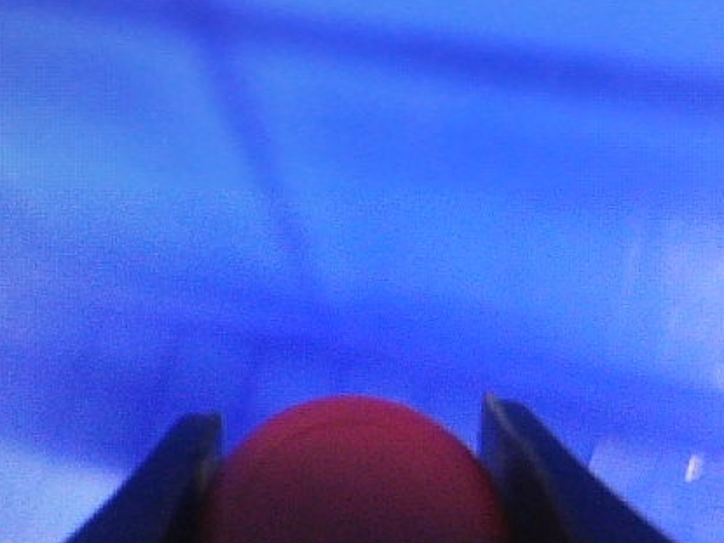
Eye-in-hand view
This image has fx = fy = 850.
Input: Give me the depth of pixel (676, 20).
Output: 0.078 m
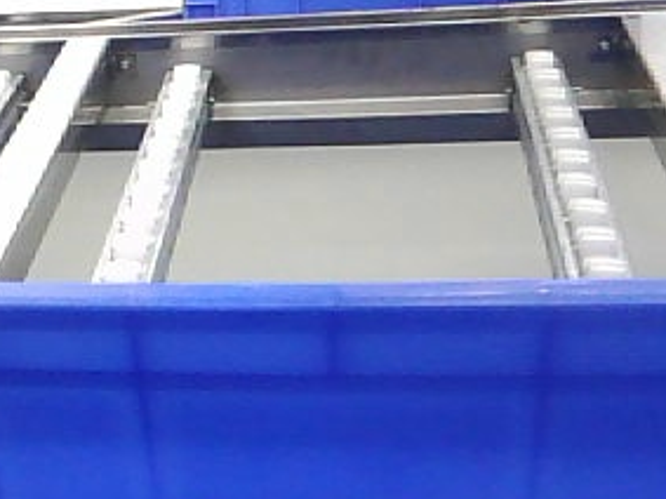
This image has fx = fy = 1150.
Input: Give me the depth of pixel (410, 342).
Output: 0.382 m
